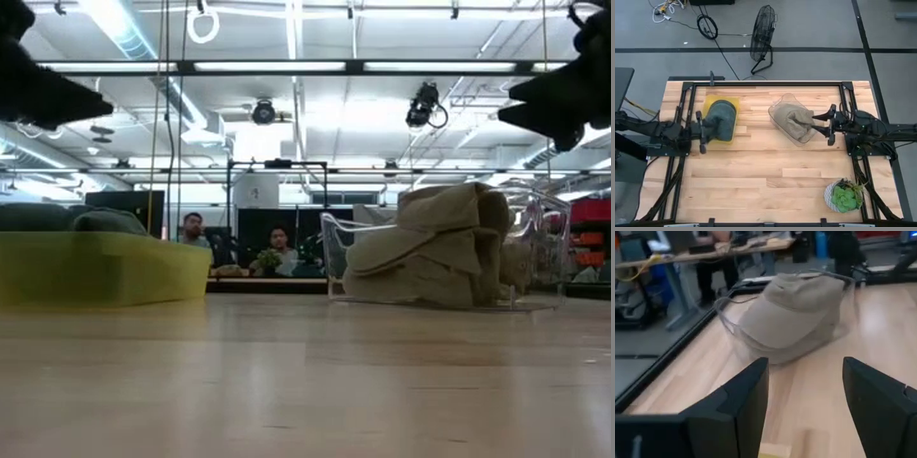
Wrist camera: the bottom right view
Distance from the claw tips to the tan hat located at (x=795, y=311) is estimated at 320 mm.
